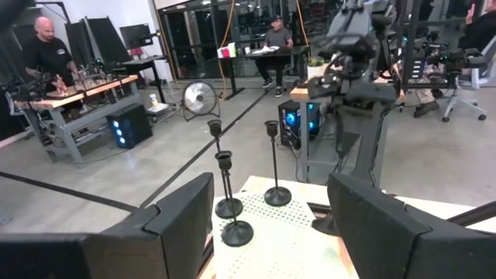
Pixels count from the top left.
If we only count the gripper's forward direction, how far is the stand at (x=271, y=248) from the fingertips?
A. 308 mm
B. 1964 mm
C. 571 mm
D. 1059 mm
A

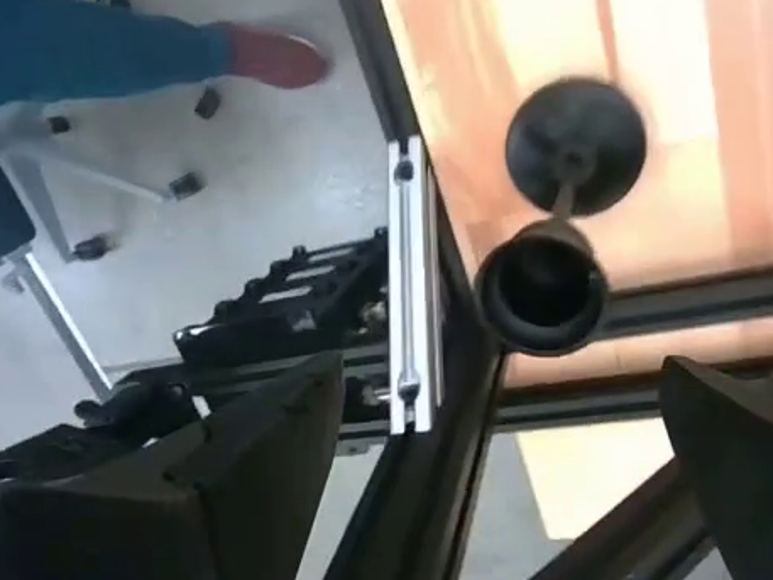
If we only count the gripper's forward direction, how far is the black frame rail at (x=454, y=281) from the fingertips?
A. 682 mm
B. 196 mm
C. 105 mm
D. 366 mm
B

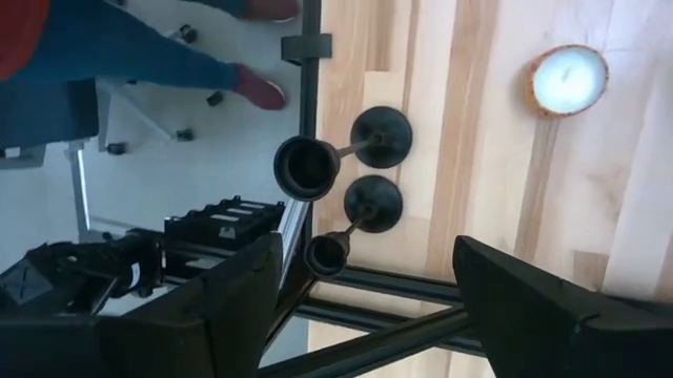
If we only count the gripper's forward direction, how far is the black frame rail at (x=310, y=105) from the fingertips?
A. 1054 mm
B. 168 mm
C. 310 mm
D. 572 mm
C

